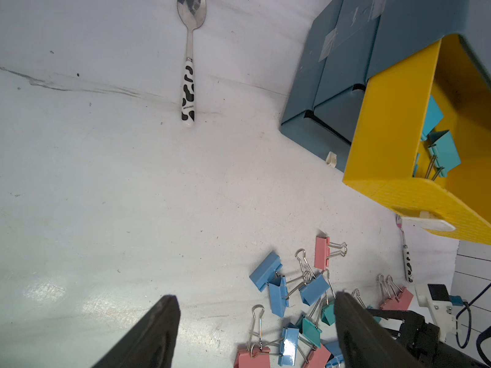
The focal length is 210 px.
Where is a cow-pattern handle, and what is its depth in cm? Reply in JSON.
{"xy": [188, 109], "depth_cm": 26.1}
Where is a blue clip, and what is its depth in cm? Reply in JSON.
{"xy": [269, 266], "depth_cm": 30.6}
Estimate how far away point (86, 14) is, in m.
0.23
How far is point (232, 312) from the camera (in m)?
0.29
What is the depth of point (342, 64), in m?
0.25
